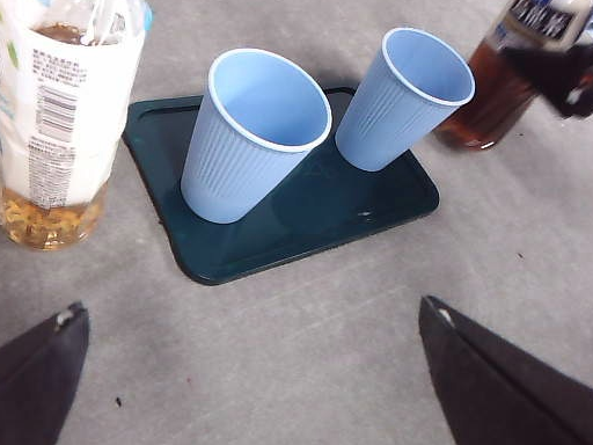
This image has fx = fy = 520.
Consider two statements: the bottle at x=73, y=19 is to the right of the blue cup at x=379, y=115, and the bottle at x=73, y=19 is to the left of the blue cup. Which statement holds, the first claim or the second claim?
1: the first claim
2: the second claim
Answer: 2
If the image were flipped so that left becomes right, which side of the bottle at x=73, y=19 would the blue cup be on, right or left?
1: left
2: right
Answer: 1
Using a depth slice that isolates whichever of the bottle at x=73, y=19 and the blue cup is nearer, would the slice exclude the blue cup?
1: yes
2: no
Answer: 1
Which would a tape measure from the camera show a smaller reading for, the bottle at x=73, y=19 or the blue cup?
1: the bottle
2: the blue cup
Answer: 1
